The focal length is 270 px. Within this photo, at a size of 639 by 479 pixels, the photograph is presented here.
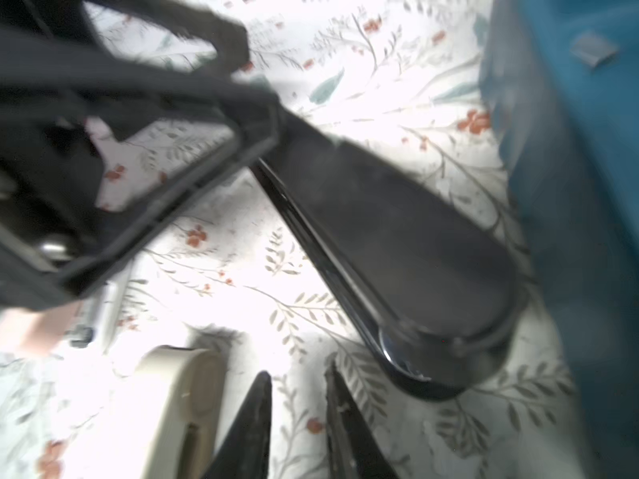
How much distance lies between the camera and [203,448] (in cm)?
10.7

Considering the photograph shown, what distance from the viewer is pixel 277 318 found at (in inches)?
4.99

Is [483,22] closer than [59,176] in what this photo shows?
No

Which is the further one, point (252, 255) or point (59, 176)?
point (252, 255)

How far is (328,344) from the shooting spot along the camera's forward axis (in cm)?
11.8

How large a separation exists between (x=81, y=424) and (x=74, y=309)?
5.5cm

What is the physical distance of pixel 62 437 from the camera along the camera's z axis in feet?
0.418

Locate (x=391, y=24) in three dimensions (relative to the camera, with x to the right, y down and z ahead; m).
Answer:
(0.049, -0.139, 0.186)

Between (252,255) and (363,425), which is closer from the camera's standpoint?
(363,425)

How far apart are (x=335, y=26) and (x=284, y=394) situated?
0.755 feet

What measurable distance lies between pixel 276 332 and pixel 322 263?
0.120 feet

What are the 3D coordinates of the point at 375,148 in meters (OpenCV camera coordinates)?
(0.030, -0.047, 0.150)

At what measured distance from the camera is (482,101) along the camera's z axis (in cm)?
14.6

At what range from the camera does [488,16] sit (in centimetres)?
16.8

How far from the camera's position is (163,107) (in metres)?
0.060

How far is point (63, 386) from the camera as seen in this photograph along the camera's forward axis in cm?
13.8

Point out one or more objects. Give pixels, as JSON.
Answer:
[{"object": "black stapler", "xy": [386, 232]}]

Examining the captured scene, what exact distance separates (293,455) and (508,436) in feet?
0.247
